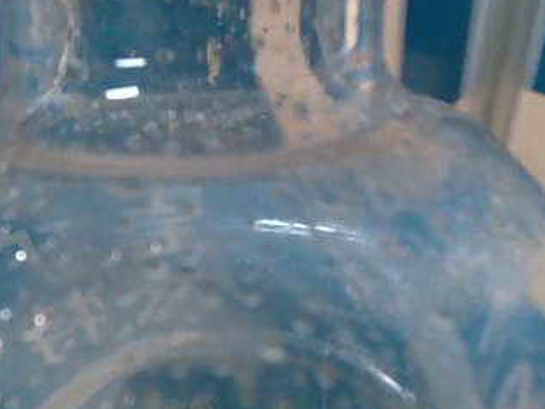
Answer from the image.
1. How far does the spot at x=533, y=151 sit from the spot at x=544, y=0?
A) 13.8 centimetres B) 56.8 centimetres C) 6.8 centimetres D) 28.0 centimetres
A) 13.8 centimetres
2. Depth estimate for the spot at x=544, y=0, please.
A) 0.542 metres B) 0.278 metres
A) 0.542 metres
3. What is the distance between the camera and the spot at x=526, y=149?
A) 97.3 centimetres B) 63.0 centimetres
B) 63.0 centimetres
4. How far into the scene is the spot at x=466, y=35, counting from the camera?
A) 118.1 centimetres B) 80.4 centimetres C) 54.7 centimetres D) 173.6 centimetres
C) 54.7 centimetres
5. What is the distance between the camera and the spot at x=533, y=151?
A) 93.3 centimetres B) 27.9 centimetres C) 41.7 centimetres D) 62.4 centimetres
D) 62.4 centimetres
